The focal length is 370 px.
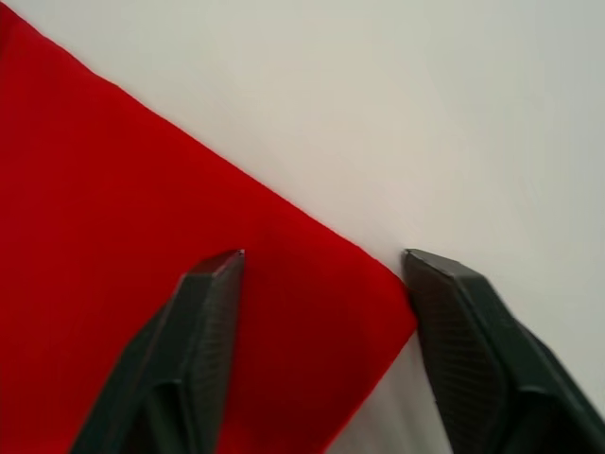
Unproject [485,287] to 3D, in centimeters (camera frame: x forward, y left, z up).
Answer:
(7.2, -3.6, -1.2)

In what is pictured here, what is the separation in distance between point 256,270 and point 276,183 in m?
0.026

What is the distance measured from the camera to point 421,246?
0.096 meters

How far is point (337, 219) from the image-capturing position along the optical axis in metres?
0.102

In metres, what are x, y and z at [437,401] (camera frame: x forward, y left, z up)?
(0.082, -0.030, -0.040)

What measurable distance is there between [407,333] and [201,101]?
0.309ft

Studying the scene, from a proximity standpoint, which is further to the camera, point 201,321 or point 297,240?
point 297,240

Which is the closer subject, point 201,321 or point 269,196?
point 201,321

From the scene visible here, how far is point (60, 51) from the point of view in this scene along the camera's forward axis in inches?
5.15

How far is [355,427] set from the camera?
86mm

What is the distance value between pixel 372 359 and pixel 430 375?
0.045ft

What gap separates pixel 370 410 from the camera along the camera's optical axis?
8.7 cm

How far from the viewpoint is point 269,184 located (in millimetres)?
109

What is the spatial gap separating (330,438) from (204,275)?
0.049 metres

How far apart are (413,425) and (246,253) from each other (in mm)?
59

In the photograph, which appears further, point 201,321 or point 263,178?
point 263,178

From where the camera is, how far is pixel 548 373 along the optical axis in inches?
2.39

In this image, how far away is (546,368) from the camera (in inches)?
2.40

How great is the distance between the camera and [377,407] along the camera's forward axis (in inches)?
3.41

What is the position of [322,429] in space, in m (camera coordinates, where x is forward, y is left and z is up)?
(0.086, -0.005, -0.048)
